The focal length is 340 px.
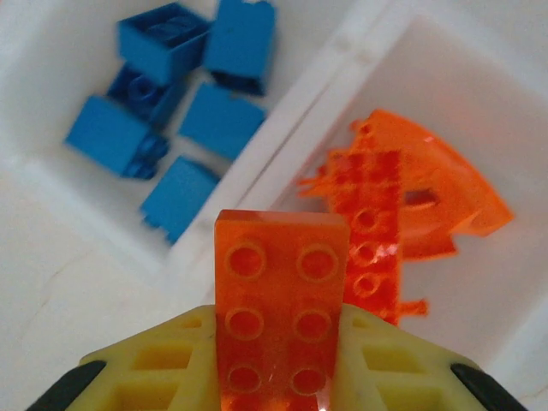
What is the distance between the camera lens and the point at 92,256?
8.50 inches

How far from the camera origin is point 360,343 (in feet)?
0.234

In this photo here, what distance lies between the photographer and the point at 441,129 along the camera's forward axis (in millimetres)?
184

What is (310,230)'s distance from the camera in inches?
2.99

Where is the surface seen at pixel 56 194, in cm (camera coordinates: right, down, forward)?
(-11.2, -0.6, 17.3)

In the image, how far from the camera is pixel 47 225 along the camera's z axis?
0.716 ft

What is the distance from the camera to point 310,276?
0.078 meters

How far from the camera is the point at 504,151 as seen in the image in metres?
0.165

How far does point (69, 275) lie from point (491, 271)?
26.2 cm

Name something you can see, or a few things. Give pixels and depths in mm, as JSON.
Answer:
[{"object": "blue bricks", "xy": [172, 110], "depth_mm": 199}, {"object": "orange-red flat brick", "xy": [280, 300], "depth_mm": 80}]

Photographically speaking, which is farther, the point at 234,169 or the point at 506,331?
the point at 506,331

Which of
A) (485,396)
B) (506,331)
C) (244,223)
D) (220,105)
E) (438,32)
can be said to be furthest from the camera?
(506,331)

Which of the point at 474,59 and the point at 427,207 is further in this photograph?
the point at 427,207

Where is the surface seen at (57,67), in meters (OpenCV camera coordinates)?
(-0.101, -0.065, 0.157)

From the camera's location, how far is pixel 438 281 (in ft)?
0.651

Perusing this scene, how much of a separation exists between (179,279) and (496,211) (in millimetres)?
157

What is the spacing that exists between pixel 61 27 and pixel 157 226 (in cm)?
10.0

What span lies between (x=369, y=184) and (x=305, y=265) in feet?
0.262
